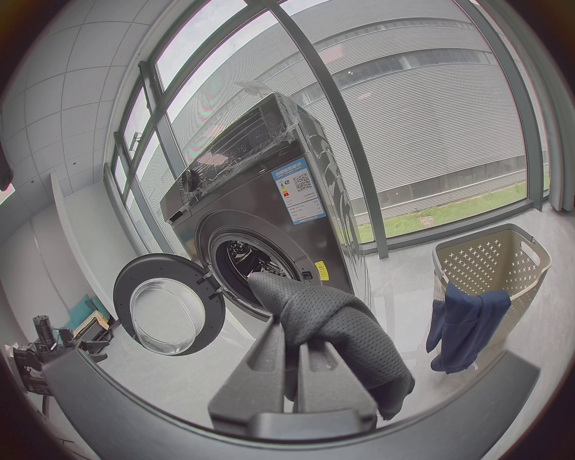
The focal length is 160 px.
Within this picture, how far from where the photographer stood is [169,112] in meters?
1.140

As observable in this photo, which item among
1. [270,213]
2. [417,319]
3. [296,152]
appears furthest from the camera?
[417,319]

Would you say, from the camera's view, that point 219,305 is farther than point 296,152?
Yes

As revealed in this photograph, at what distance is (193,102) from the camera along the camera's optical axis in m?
1.035

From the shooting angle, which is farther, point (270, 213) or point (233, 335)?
point (233, 335)

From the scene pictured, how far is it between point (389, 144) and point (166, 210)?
115.1 centimetres

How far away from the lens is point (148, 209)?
83.97 inches

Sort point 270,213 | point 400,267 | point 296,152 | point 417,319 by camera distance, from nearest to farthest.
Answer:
point 296,152
point 270,213
point 417,319
point 400,267

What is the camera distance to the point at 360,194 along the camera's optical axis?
2.973 ft

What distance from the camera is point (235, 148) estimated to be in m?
0.270

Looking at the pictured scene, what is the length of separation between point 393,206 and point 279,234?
938 millimetres

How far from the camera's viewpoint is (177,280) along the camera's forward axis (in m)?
0.470

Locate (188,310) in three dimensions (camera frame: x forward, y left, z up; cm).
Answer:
(44.0, 34.0, -27.6)

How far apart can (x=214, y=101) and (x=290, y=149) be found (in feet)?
4.380

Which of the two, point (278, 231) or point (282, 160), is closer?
point (282, 160)

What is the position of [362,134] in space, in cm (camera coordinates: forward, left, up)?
(77.0, -44.0, 55.9)

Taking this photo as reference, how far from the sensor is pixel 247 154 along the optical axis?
262 mm

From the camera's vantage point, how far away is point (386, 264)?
0.868 metres

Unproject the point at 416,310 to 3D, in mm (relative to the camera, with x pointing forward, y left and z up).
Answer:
(521, -575, -360)

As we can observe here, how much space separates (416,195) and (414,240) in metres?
0.305

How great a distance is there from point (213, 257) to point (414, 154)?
3.823 feet

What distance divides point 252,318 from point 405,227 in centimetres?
111.0

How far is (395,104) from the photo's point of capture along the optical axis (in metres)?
0.613
